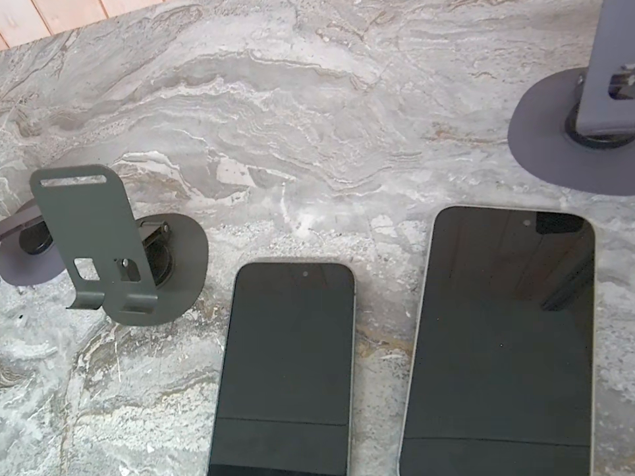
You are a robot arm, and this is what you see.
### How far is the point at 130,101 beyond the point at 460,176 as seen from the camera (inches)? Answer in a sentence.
The difference in camera distance, the point at 130,101 minus the point at 460,176, is 3.0 inches.

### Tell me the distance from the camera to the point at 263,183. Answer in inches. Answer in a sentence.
The point at 263,183 lies at roughly 12.5 inches from the camera.

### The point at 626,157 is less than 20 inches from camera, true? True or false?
True

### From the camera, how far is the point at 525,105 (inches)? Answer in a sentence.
The z-distance from the camera to the point at 525,105 is 12.7 inches.

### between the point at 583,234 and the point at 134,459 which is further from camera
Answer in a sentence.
Between the point at 583,234 and the point at 134,459, the greater distance from the camera belongs to the point at 583,234.

